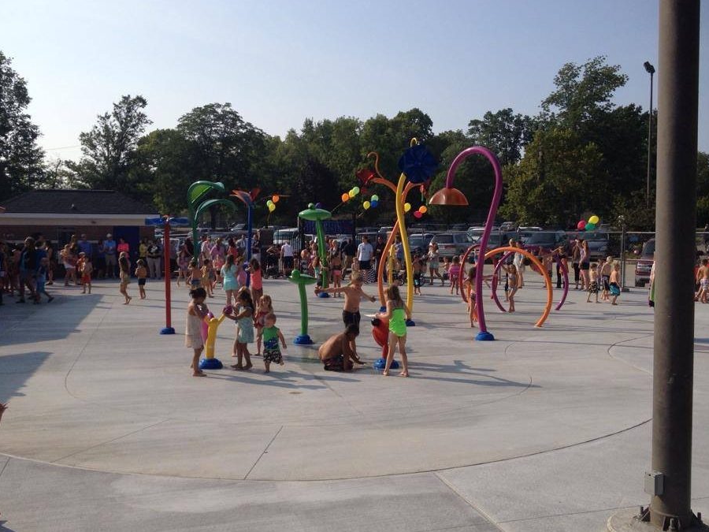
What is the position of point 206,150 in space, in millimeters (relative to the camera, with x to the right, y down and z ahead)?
(-13017, -10202, 63756)

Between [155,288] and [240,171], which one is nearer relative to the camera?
[155,288]

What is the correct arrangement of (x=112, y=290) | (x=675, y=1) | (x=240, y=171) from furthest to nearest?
(x=240, y=171) > (x=112, y=290) > (x=675, y=1)

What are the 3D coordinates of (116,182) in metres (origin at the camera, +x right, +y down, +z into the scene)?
(-22.06, -7.75, 67.15)

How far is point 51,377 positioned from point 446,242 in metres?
28.1

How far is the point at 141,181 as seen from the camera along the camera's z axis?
67.2m

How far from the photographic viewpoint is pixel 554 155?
154ft

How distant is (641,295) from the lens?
21.8 metres

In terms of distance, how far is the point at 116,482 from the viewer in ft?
20.0

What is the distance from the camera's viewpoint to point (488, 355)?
12.0m

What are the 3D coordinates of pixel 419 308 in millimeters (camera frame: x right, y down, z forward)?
(1690, 1107, 18851)

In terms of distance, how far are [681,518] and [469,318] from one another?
11.9 m

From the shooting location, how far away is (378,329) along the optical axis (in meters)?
11.4

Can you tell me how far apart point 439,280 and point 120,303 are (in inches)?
518

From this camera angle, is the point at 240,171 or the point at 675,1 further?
the point at 240,171

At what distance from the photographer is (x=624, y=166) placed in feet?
181

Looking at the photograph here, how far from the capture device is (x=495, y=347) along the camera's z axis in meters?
12.8

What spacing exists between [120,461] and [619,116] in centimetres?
5505

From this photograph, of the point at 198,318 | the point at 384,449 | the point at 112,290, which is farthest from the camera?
the point at 112,290

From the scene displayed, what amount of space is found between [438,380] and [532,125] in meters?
73.4

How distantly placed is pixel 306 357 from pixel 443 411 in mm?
3941

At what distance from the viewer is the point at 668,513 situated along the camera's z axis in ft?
15.6

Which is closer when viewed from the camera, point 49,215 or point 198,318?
point 198,318
